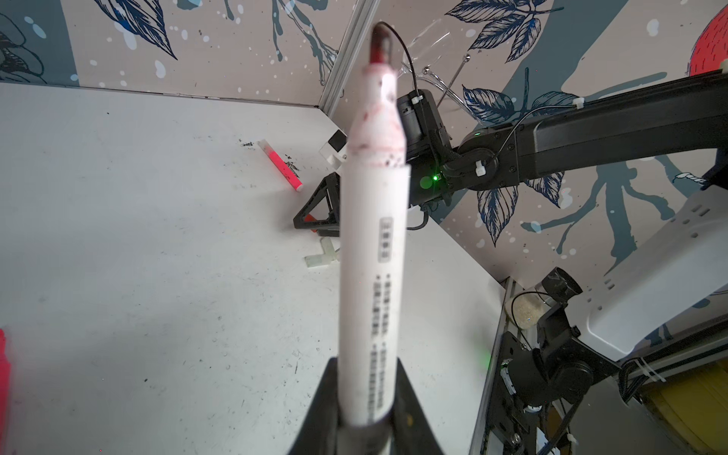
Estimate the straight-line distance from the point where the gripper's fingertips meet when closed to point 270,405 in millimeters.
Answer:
206

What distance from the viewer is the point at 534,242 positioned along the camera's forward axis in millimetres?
616

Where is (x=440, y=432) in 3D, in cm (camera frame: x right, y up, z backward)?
(9.4, -23.7, -30.8)

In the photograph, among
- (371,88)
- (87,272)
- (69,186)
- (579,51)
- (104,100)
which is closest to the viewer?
(371,88)

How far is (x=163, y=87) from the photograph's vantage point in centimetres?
49.7

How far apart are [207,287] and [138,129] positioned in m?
0.28

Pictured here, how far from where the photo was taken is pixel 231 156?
451mm

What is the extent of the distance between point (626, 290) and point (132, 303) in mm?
509

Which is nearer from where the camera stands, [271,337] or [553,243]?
[271,337]

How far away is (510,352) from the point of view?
45.6 cm

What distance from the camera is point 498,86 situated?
1.865 ft

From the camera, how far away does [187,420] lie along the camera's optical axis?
210mm

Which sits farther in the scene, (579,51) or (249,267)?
(579,51)

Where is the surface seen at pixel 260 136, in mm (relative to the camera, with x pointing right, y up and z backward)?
(-212, 165, -533)

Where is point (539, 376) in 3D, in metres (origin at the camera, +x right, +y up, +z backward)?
(0.248, -0.203, -0.358)

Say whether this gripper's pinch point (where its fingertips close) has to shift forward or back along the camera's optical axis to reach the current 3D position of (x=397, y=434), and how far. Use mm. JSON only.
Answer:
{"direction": "back", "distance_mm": 37}

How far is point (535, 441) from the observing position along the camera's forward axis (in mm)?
357

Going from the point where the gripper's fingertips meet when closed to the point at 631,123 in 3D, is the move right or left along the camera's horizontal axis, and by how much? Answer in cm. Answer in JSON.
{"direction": "right", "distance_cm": 23.9}

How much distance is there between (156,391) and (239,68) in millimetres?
597

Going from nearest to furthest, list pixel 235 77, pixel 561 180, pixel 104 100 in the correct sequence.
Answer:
1. pixel 104 100
2. pixel 561 180
3. pixel 235 77

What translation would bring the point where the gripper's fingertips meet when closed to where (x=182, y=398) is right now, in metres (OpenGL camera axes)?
(-0.152, -0.089, -0.123)

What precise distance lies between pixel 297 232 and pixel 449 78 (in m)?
0.51

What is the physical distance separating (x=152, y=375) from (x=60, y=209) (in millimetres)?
196

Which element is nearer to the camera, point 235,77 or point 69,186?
point 69,186

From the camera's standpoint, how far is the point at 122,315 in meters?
0.23

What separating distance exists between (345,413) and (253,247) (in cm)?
32.1

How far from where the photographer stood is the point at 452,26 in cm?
58.7
